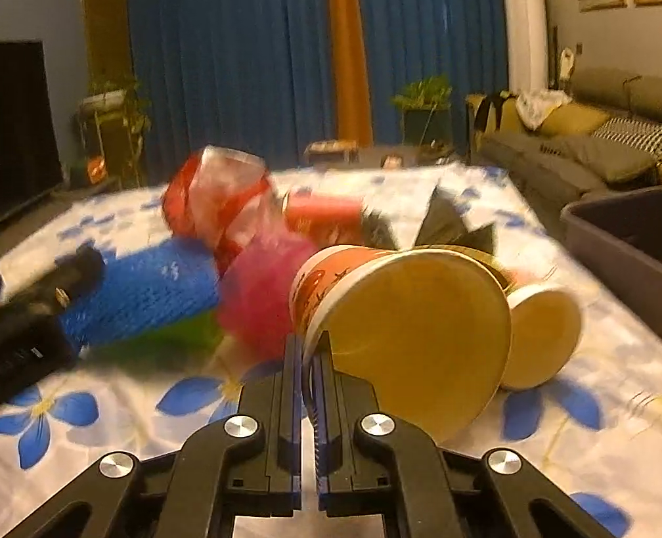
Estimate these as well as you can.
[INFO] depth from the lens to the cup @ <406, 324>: 15.4 cm.
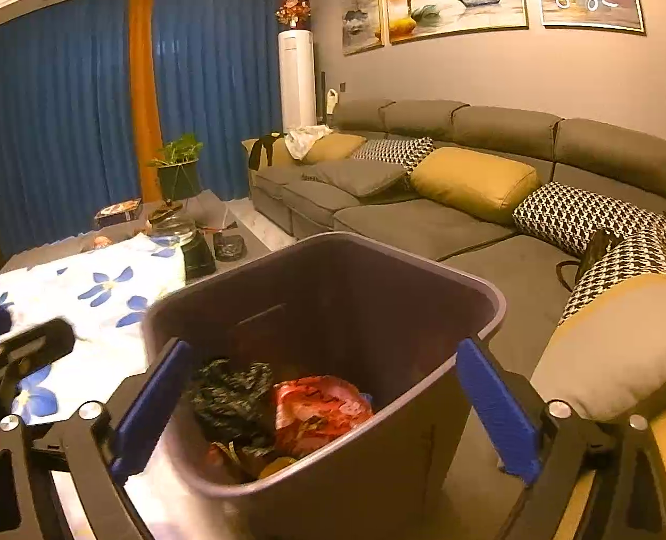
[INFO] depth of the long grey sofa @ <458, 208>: 146.2 cm.
